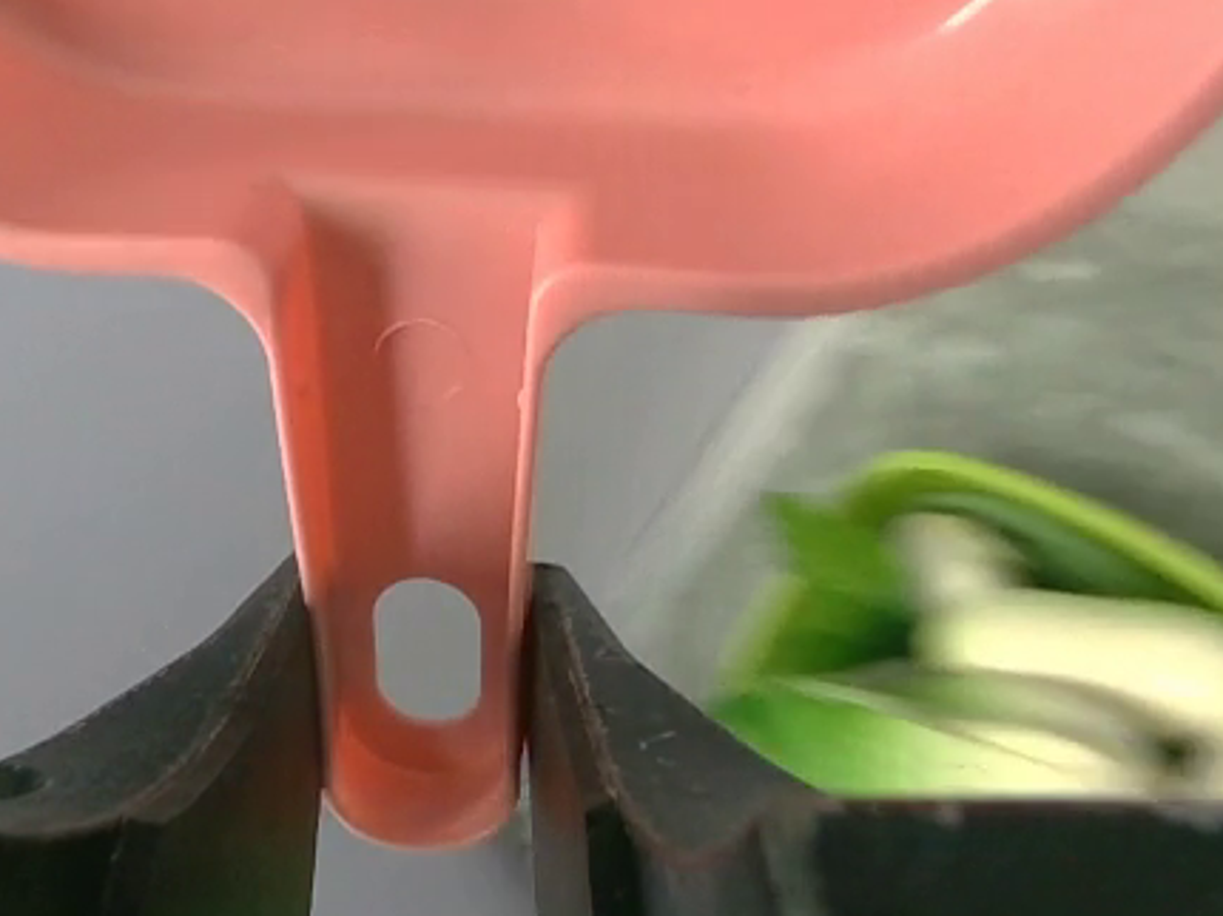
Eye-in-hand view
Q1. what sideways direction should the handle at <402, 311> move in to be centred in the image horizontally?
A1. Right.

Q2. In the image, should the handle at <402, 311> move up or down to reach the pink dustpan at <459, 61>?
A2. Up.

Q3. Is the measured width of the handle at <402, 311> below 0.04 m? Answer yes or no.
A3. Yes.

